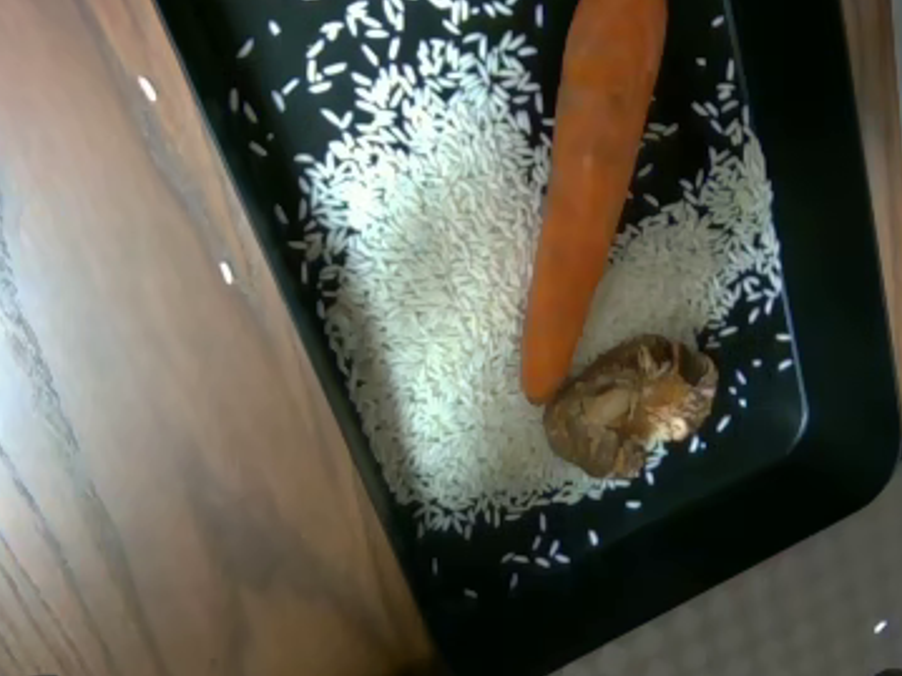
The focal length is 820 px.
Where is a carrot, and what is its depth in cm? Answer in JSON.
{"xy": [621, 16], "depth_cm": 23.4}
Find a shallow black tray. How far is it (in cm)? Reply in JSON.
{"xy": [800, 463], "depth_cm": 33.0}
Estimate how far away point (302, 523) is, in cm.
28.0
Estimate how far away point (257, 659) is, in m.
0.290
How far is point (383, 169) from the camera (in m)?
0.250
